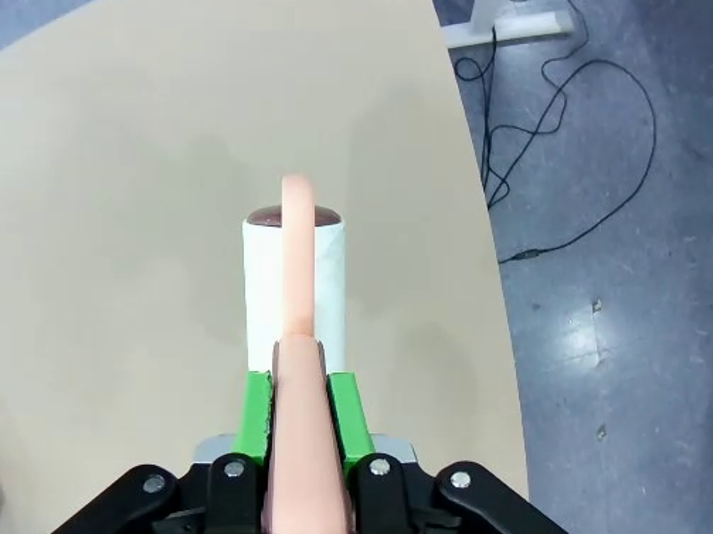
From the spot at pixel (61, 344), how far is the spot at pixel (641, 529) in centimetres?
Just about 140.1cm.
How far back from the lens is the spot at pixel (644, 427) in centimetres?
Close to 110.1cm.
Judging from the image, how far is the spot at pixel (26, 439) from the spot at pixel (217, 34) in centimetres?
They're about 40.2cm apart.
